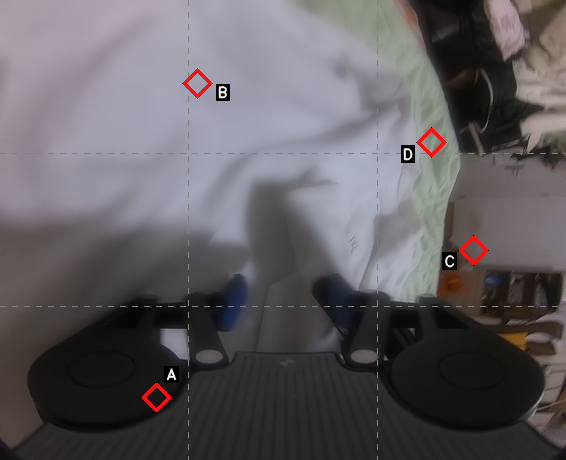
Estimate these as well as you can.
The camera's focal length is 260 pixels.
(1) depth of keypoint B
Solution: 11.4 centimetres
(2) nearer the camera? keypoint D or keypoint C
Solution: Keypoint D
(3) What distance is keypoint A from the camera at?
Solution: 4.7 centimetres
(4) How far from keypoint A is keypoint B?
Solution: 13.0 centimetres
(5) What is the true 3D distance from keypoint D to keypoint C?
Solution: 296.5 centimetres
